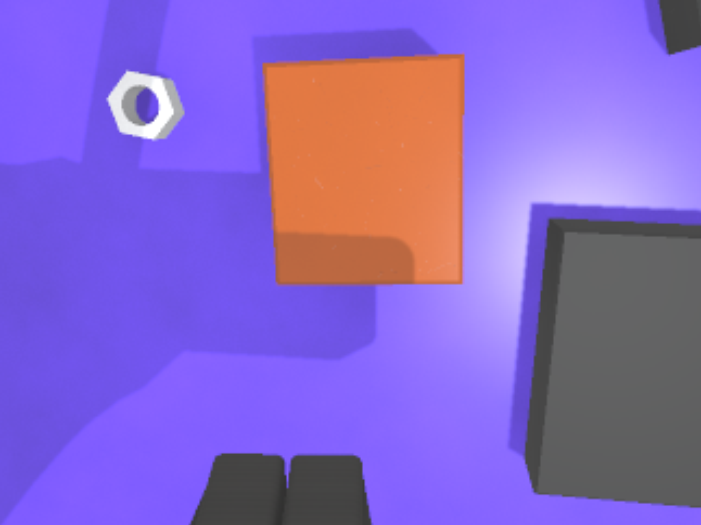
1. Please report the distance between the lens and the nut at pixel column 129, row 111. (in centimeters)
23 centimeters
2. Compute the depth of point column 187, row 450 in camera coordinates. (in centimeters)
25 centimeters
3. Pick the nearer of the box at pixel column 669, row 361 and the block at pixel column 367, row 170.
The block
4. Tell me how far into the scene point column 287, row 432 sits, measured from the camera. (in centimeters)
25 centimeters
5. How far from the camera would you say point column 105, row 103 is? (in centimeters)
23 centimeters
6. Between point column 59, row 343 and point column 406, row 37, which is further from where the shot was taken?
Point column 59, row 343
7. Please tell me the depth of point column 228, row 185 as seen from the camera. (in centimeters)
23 centimeters
